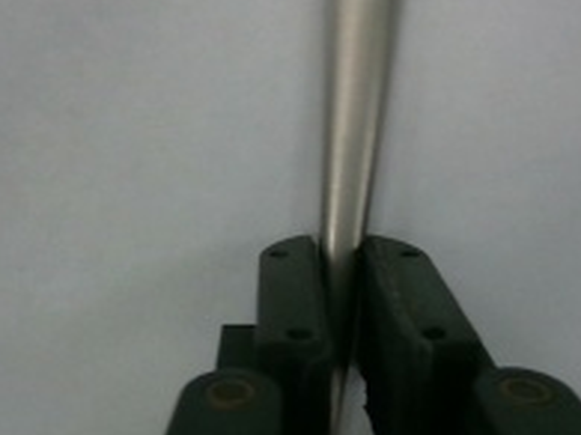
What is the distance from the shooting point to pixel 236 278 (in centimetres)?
10.9

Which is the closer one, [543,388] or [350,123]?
[543,388]

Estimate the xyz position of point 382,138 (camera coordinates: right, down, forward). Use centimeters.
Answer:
(1.5, -1.3, 10.7)

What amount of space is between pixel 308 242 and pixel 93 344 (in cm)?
4.1

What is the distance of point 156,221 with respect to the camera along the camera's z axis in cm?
10.8

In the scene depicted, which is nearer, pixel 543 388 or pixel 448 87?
pixel 543 388

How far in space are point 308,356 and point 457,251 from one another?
1.85 inches

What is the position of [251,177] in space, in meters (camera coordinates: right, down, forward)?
(-0.006, -0.007, 0.107)

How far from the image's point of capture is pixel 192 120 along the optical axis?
0.350 ft

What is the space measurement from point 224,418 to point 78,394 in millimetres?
57

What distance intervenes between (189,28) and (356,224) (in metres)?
0.042

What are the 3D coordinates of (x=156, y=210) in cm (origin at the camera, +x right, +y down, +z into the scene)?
(-2.2, -0.1, 10.7)

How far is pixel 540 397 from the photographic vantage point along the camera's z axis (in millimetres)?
67

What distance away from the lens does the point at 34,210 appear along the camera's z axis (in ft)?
0.351

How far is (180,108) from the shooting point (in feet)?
0.349

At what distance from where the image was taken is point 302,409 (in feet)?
0.234

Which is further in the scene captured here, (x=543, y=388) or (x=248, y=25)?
(x=248, y=25)

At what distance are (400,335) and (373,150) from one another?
0.041 metres

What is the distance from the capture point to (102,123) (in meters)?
0.106

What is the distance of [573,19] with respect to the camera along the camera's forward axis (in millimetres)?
106
